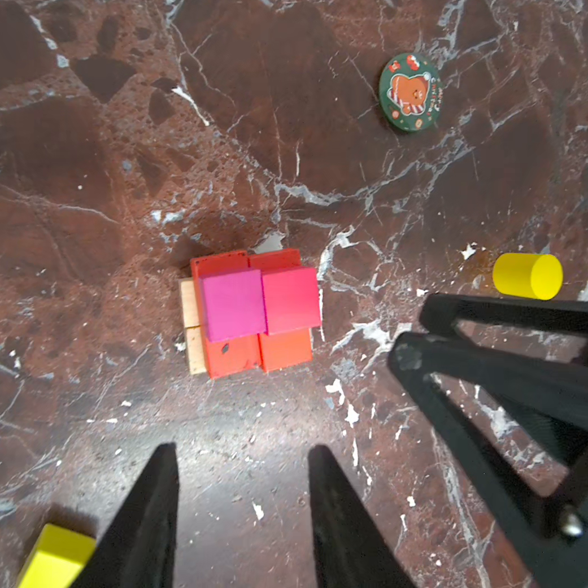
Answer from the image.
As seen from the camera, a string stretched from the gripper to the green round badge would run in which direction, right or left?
Right.
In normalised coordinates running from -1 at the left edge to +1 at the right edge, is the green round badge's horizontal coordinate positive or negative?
Positive.
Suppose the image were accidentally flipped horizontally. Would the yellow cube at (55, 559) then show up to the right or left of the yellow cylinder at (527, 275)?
Right.
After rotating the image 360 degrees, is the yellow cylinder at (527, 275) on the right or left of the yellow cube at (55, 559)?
Right.
